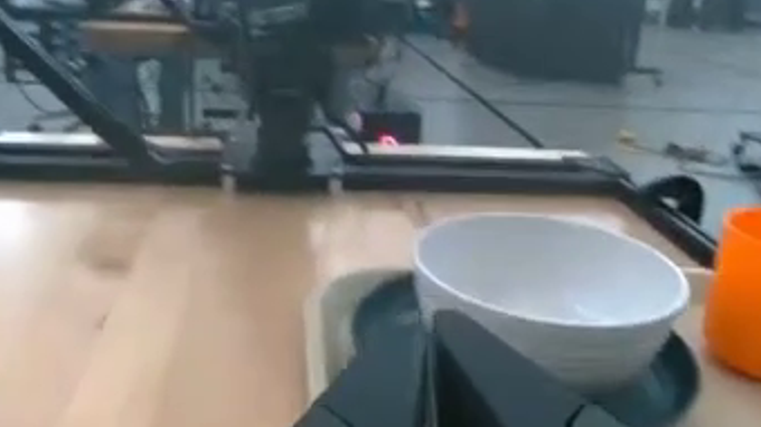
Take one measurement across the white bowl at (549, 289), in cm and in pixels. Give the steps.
True span: about 14.8 cm
Opposite edges: (429, 225), (664, 342)
Span in the image = sqrt((664 - 429)^2 + (342 - 225)^2) = 263 px
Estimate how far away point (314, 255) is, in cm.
58.9
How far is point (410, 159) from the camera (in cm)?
80.0
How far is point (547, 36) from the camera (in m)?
4.666
